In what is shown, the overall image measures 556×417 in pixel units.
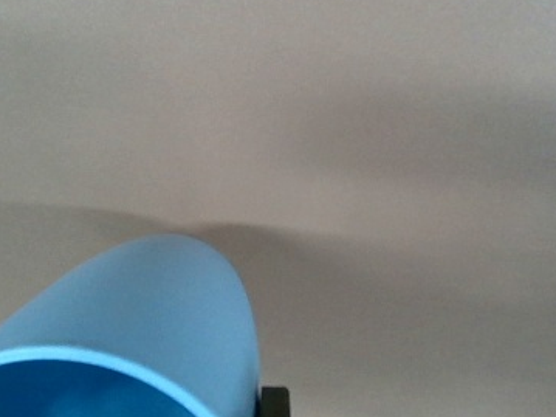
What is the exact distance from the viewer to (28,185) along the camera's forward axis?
23.8 cm

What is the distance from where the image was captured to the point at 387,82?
217 mm

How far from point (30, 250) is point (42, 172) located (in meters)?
0.035

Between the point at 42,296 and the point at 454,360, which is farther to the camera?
the point at 454,360

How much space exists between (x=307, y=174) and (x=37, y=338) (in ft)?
0.405

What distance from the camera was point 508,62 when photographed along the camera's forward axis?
21.2cm

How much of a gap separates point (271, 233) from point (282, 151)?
0.112ft

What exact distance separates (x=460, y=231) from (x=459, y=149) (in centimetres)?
3.4

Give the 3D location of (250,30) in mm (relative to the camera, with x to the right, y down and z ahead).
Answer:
(-10, -63, 213)

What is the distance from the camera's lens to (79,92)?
0.224 metres

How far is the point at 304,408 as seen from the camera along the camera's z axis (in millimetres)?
270

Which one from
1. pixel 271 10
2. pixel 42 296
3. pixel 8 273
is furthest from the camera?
pixel 8 273

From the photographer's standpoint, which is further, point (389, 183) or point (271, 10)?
point (389, 183)

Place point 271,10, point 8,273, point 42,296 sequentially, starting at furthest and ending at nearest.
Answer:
point 8,273 > point 271,10 > point 42,296

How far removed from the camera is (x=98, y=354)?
0.433 ft

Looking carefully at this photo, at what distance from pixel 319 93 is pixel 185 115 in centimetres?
5.1

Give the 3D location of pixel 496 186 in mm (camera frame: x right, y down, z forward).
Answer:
(85, -8, 229)

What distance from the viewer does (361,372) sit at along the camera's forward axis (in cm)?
26.1

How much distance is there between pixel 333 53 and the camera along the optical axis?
0.215 meters

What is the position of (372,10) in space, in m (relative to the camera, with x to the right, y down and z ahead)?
(0.033, -0.070, 0.209)

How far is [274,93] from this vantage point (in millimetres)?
221

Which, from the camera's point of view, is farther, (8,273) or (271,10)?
(8,273)

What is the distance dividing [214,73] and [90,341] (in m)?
0.116
